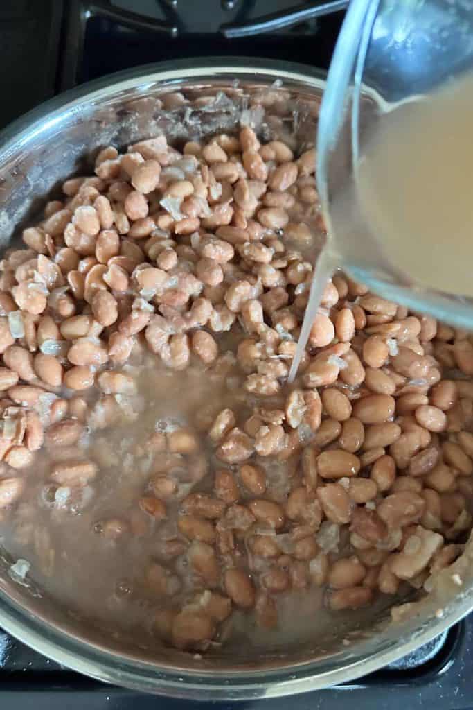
From the spot at pixel (259, 523) to the single pinto bean @ (337, 464) it is 3 cm.
Along the camera's viewing axis, the spot at pixel (206, 102) is 44 cm out.
Seen from the camera, of the spot at pixel (259, 523) and the spot at pixel (311, 5) the further one is the spot at pixel (311, 5).
The depth of the single pinto bean @ (337, 464) is 39 cm.
The camera is separated from the spot at pixel (391, 431) by 39 cm.
